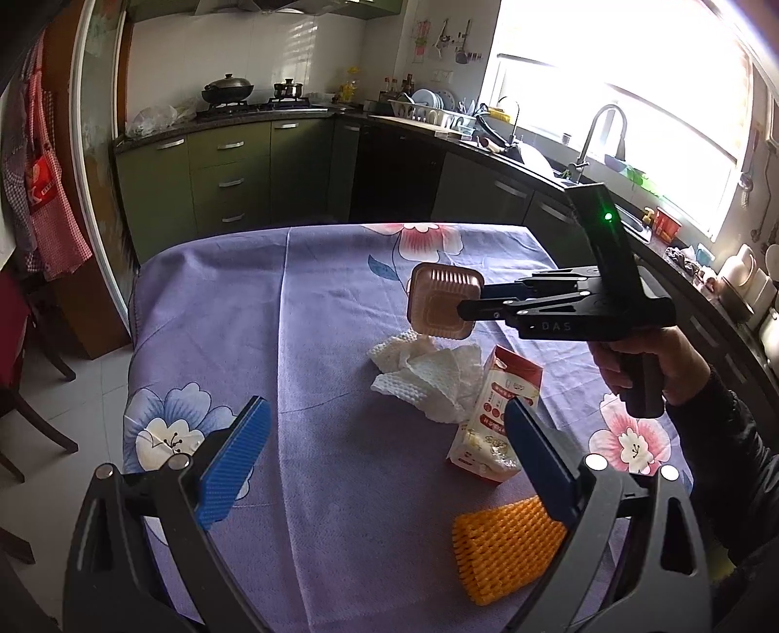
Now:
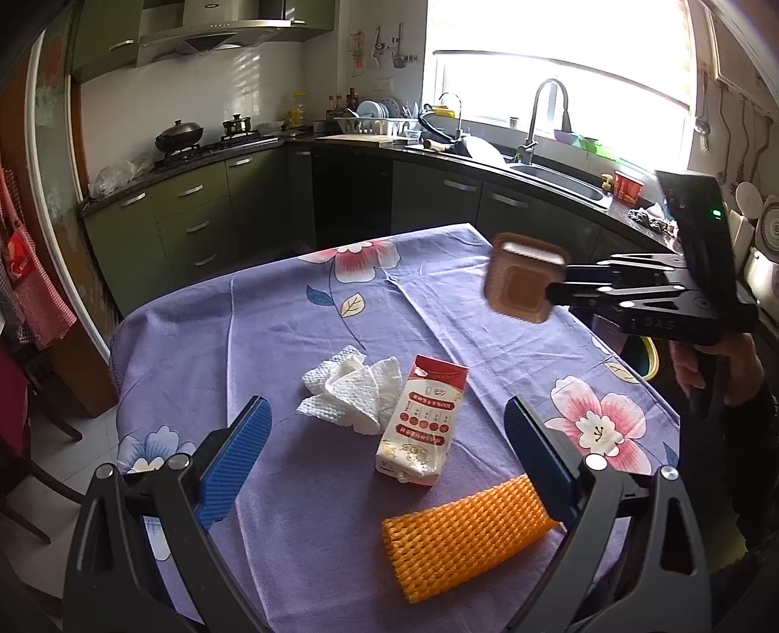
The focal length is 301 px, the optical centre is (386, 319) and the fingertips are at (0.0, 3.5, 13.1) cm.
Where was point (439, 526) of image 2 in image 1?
[515, 524]
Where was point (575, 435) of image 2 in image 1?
[617, 449]
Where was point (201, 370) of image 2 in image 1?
[244, 325]
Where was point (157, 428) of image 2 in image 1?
[184, 384]
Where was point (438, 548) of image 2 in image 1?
[515, 546]
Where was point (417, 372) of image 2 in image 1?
[497, 363]
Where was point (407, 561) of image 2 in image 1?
[485, 560]
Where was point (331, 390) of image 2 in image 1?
[412, 369]
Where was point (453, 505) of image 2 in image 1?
[524, 503]
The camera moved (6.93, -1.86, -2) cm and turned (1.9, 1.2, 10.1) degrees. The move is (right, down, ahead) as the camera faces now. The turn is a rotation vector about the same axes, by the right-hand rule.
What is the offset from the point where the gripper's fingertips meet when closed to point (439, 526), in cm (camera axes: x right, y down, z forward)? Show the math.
In image 1: (515, 524)
Lens distortion: too large to triangulate
Depth ≈ 17.2 cm
Right of the camera ≈ 3.7 cm
Down from the camera ≈ 14.6 cm
From the fingertips = (right, down, depth) - fingertips = (3.7, 14.6, 17.2) - (0.0, 3.5, 13.1) = (3.7, 11.1, 4.1) cm
Between the fingers? no
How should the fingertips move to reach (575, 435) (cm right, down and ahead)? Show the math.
In image 1: (617, 449)
Lens distortion: too large to triangulate
Depth ≈ 24.6 cm
Right of the camera ≈ 19.4 cm
Down from the camera ≈ 11.9 cm
From the fingertips = (right, down, depth) - fingertips = (19.4, 11.9, 24.6) - (0.0, 3.5, 13.1) = (19.4, 8.4, 11.5) cm
Between the fingers? no
